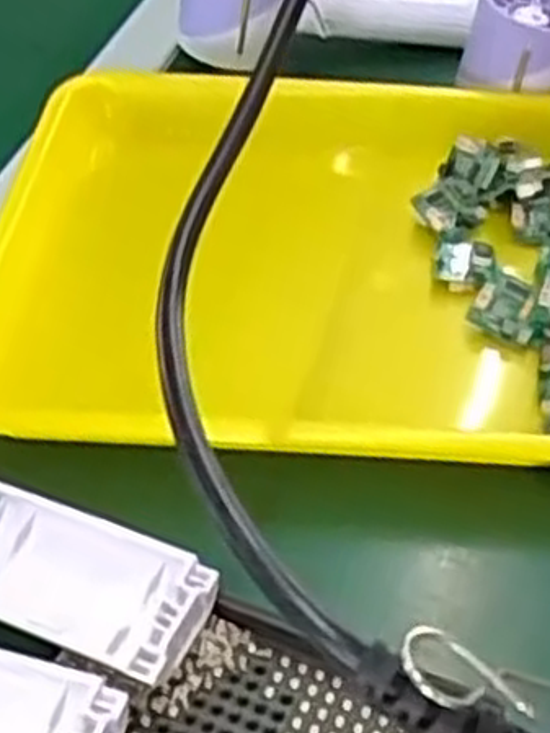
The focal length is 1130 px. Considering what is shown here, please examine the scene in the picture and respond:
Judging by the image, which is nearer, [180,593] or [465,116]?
[180,593]

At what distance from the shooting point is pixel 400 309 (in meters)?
0.491

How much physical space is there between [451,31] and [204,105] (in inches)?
6.42

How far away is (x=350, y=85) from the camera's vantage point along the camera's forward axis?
0.568 metres

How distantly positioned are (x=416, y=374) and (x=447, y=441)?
0.074 meters

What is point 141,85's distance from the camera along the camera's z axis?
565 mm

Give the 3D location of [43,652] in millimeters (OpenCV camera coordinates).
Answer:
(-67, 83, 333)

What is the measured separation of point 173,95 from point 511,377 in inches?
8.99

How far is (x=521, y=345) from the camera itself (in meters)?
0.470

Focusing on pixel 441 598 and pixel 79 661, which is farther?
pixel 441 598

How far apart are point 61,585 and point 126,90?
294 millimetres

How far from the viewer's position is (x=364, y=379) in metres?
0.472

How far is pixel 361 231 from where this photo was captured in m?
0.528

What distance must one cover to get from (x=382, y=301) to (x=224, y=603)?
0.599ft

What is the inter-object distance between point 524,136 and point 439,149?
4.4 centimetres

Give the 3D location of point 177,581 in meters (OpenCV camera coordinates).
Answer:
(-0.030, 0.066, 0.348)

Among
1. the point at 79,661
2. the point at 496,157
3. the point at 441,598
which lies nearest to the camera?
the point at 79,661

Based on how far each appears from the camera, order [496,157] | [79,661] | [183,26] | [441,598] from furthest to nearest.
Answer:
[183,26]
[496,157]
[441,598]
[79,661]

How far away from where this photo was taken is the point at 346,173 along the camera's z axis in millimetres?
545

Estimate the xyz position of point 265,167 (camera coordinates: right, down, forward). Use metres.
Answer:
(-0.004, -0.097, 0.546)

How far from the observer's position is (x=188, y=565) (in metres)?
0.350

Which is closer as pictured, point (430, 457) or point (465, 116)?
point (430, 457)

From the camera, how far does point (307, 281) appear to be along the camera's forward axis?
50.7 centimetres
